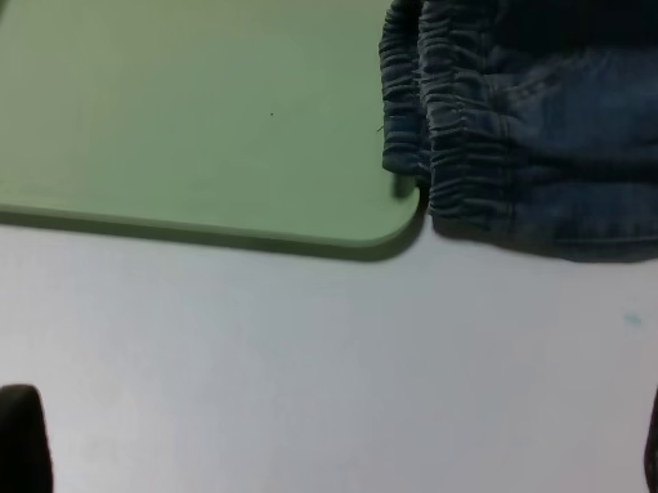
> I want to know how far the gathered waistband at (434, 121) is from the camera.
Close to 0.394 metres.
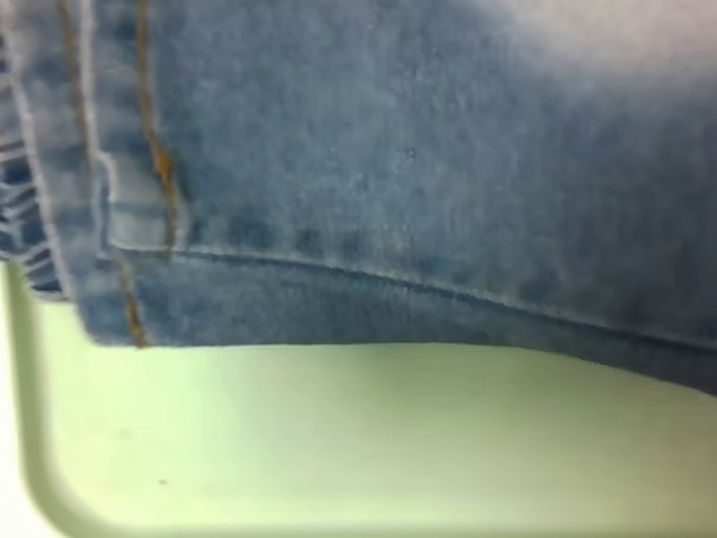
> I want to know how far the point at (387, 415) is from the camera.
Close to 0.299 metres.
